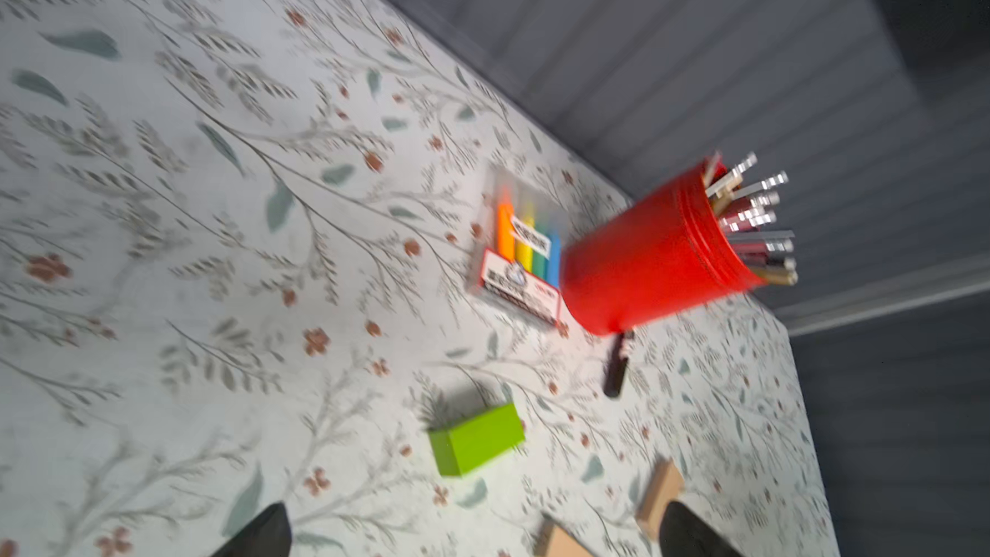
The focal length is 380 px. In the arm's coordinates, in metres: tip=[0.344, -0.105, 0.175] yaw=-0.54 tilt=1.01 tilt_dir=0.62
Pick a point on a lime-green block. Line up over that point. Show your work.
Lime-green block: pixel (471, 443)
Spot straight below the gripper: (320, 509)
Gap right in the picture: about 0.086 m
Gap up in the picture: about 0.036 m
Picture right, in the arm's axes = (cos(yaw), sin(yaw)) = (cos(-0.54), sin(-0.54)) = (0.858, -0.514)
Picture up, in the arm's axes = (-sin(yaw), cos(yaw)) = (0.514, 0.858)
Move = gap right * picture right + gap up * picture up = 0.086 * (0.858, -0.514) + 0.036 * (0.514, 0.858) = (0.092, -0.013) m
New position = tip + move = (0.344, -0.105) + (0.092, -0.013) = (0.436, -0.118) m
Length of the move = sqrt(0.092^2 + (-0.013)^2) = 0.093 m
Lined up already (within 0.02 m)? 0.093 >= 0.02, so no
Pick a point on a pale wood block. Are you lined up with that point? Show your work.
Pale wood block: pixel (668, 482)
Spot straight below the gripper: (320, 509)
Gap right in the picture: about 0.332 m
Gap up in the picture: about 0.014 m
Picture right, in the arm's axes = (cos(yaw), sin(yaw)) = (cos(-0.54), sin(-0.54)) = (0.858, -0.514)
Picture up, in the arm's axes = (-sin(yaw), cos(yaw)) = (0.514, 0.858)
Move = gap right * picture right + gap up * picture up = 0.332 * (0.858, -0.514) + 0.014 * (0.514, 0.858) = (0.292, -0.159) m
New position = tip + move = (0.344, -0.105) + (0.292, -0.159) = (0.636, -0.264) m
Length of the move = sqrt(0.292^2 + (-0.159)^2) = 0.332 m
Lined up (within 0.02 m)? 0.332 >= 0.02, so no
